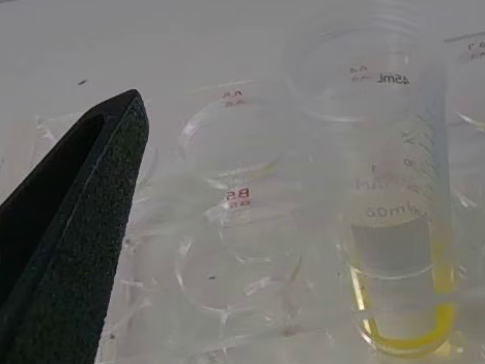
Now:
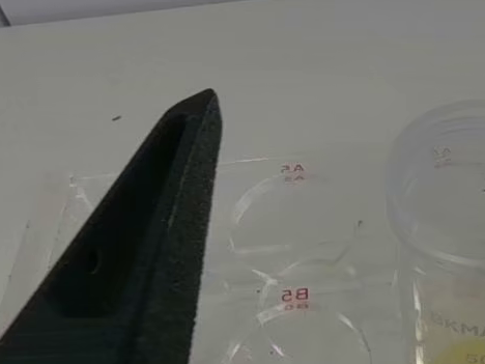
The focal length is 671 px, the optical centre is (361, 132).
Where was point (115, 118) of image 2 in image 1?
[81, 82]
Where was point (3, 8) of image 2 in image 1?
out of view
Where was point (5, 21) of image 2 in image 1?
out of view
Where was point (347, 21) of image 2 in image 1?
out of view
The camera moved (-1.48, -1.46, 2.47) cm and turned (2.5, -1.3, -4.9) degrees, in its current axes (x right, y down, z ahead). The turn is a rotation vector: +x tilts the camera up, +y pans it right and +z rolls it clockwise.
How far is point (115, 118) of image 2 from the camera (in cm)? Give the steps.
Match in image 1: (81, 82)
Lens distortion: small
Corrected for the turn = (81, 82) rotated by (-2.5, 1.3, 4.9) degrees = (103, 89)
Disparity in y = 89 - 118 = -29 px
Pixels from centre = 89 - 132 = -43 px
Depth = (focal length · move down - pixels from centre · move ahead) / disparity = (671 · (-1.46) - (-43) · 2.47) / (-29) = (-979.66 - (-106.21)) / (-29) = -873.45 / (-29) = 30.1 cm
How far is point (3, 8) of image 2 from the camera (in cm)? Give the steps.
Match in image 1: out of view, so can't triangulate
Estimated depth ≈ 34.7 cm
